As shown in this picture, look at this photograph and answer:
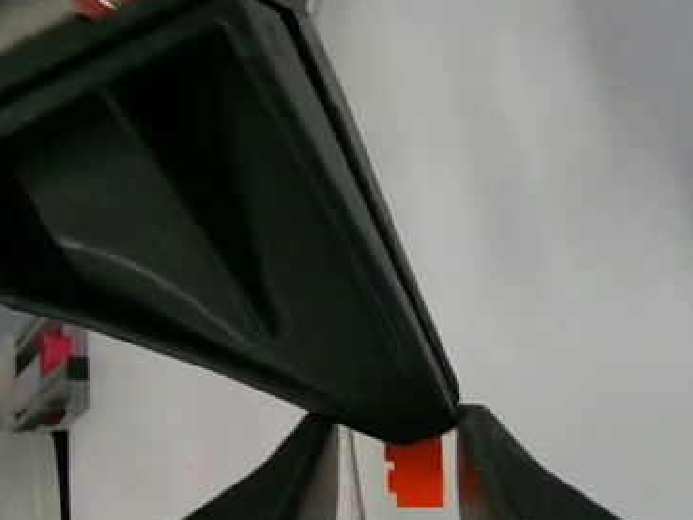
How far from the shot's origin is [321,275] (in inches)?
5.00

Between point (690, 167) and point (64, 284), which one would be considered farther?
point (690, 167)

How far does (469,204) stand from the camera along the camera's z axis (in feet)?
1.32

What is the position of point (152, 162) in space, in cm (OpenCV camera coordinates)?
(-2.9, -1.5, 11.9)

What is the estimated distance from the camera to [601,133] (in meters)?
0.33

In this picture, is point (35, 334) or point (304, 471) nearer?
point (304, 471)

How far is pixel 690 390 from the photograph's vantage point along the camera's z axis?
0.28 m

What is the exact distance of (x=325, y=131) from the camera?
0.401 ft

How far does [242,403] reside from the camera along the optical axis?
1.921 feet

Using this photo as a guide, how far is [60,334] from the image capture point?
1.04 m

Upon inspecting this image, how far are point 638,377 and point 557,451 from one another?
55 mm

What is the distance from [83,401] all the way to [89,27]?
2.956ft

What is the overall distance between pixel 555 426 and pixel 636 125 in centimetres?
13.8

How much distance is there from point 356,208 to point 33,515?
0.96m

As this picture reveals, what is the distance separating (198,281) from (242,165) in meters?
0.02

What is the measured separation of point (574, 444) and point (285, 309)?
9.31 inches

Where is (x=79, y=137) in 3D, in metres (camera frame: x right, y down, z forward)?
(-0.042, -0.019, 0.125)

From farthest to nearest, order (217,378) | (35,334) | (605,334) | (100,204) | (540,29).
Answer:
(35,334)
(217,378)
(540,29)
(605,334)
(100,204)

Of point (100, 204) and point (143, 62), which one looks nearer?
point (143, 62)

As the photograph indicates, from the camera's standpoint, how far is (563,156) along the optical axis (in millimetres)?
352

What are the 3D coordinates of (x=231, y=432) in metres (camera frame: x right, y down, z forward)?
(-0.090, 0.136, 0.596)

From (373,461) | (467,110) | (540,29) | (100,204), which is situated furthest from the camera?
(373,461)

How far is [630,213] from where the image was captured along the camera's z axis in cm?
31.6
